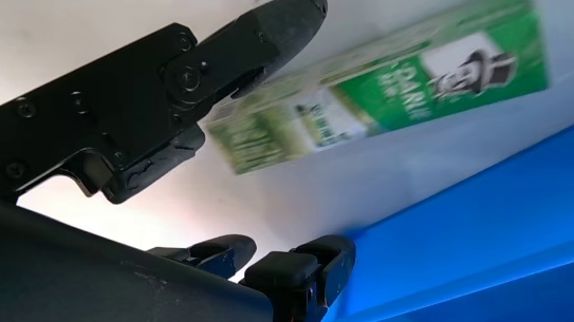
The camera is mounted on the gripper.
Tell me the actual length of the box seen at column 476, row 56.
5.3 inches.
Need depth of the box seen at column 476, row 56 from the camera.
6.0 inches.
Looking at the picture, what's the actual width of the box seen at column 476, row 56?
1.6 inches.
